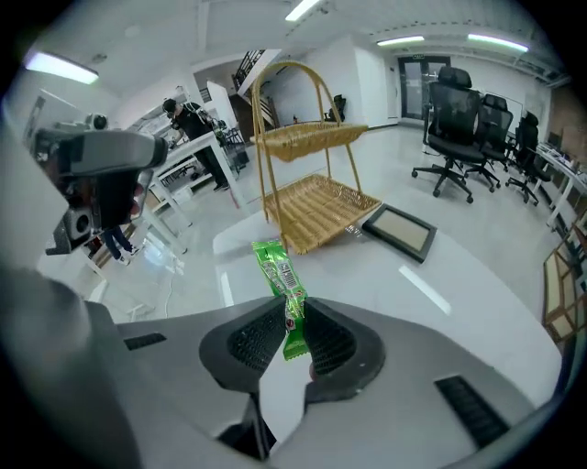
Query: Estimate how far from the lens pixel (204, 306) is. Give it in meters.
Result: 0.712 meters
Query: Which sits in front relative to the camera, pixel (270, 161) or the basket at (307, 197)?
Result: pixel (270, 161)
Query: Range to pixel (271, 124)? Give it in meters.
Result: 4.764 meters
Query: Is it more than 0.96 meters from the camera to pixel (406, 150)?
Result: yes
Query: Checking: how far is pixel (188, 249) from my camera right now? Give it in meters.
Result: 1.141 meters
